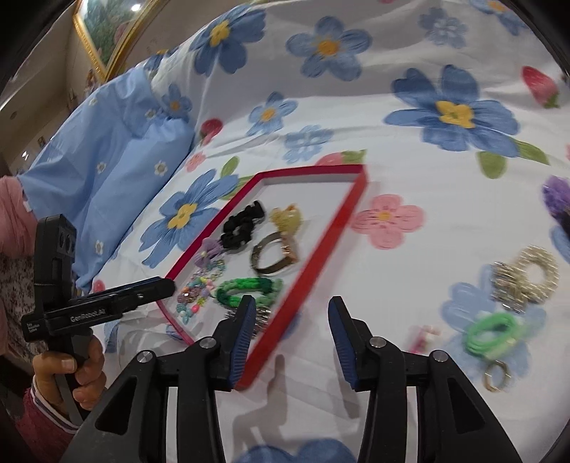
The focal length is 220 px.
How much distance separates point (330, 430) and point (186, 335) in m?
0.17

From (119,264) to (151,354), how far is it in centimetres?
52.1

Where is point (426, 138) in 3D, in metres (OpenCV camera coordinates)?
(0.217, -0.167, 0.267)

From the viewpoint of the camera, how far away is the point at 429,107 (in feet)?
0.97

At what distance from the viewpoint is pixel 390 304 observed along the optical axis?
0.535 ft

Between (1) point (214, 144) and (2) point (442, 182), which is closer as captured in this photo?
(2) point (442, 182)

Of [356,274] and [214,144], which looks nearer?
[356,274]

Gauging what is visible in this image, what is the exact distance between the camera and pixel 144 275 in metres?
0.34

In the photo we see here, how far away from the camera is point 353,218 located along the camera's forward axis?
0.24m

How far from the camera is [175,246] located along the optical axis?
1.207 ft

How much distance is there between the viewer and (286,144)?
0.43 meters

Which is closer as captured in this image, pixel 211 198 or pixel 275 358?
pixel 275 358

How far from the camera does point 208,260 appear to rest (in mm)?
298

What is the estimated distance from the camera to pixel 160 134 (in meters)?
0.59

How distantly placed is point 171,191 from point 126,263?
24.4cm

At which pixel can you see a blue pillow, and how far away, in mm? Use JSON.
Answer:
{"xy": [118, 171], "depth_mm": 541}

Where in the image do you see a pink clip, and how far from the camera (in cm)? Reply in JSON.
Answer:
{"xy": [421, 337], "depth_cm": 13.4}

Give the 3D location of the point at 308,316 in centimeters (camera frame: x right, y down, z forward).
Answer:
(1.7, 6.4, 18.7)

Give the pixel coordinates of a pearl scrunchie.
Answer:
(524, 276)

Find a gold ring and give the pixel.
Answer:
[497,379]

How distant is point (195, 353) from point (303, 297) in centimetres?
13.4
